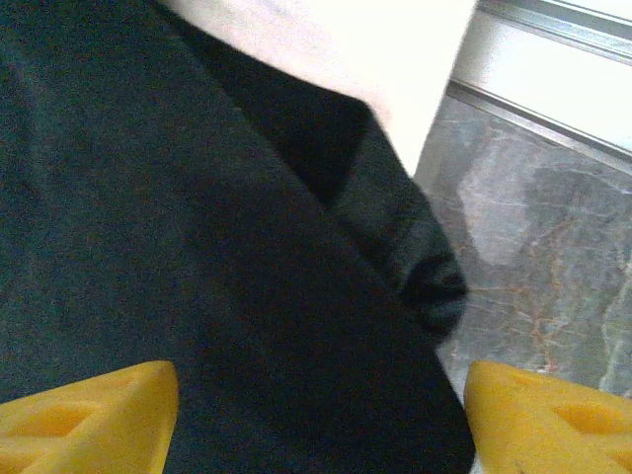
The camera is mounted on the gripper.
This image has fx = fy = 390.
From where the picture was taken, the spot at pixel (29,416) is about 0.07 m away.
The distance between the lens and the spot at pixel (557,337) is 0.11 m.
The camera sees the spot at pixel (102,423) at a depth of 0.06 m.
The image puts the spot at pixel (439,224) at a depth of 0.12 m.
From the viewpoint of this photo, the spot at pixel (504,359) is 0.11 m away.
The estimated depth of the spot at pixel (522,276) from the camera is 0.11 m.
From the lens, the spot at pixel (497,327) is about 0.11 m away.
